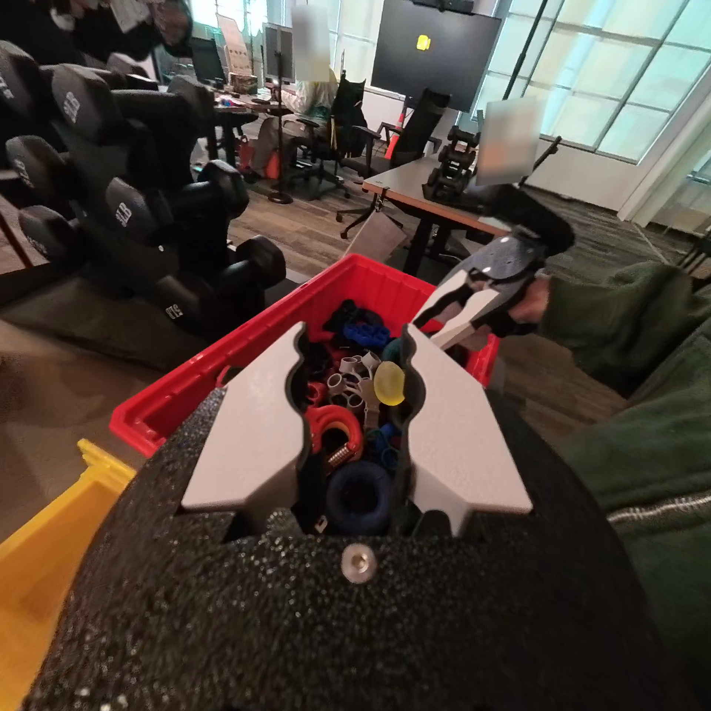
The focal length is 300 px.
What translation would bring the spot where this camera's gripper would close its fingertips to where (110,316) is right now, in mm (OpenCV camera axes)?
(-357, -41, 283)

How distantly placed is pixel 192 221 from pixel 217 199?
0.151 ft

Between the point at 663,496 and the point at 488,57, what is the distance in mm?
5942

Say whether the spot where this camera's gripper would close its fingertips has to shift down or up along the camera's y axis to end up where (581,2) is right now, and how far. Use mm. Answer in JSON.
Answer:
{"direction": "up", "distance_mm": 5230}

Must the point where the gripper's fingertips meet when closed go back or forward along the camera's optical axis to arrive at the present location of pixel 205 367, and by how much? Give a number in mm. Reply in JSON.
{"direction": "forward", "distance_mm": 144}

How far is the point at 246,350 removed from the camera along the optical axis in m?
0.34

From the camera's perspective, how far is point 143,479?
0.07 metres

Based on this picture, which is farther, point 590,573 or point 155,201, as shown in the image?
point 155,201

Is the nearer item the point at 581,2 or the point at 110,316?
the point at 110,316

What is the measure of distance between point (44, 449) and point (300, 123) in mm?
3581

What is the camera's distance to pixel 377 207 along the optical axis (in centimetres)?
154.6

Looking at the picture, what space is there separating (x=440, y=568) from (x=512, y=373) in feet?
6.36

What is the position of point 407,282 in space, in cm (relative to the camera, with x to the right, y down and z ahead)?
(8.6, -12.0, 49.3)

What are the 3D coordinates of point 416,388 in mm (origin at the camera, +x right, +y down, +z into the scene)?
(20, 11, 99)

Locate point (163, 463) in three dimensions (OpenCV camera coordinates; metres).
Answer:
(-0.045, 0.025, 0.070)

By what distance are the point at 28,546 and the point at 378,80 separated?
6.46 metres

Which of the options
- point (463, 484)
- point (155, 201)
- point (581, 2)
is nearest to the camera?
point (463, 484)

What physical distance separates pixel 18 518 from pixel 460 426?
39.0 centimetres

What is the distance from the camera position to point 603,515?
61 millimetres

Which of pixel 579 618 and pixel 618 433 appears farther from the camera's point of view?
pixel 618 433

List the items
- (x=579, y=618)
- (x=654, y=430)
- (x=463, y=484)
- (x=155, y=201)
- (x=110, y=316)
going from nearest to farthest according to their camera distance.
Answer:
(x=579, y=618) → (x=463, y=484) → (x=654, y=430) → (x=155, y=201) → (x=110, y=316)

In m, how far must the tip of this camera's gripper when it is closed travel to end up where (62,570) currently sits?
0.31

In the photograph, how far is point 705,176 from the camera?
462.9 cm

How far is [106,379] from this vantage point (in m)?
0.37

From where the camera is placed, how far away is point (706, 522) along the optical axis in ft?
0.57

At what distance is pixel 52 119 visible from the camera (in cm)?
29.8

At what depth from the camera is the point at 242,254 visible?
0.45m
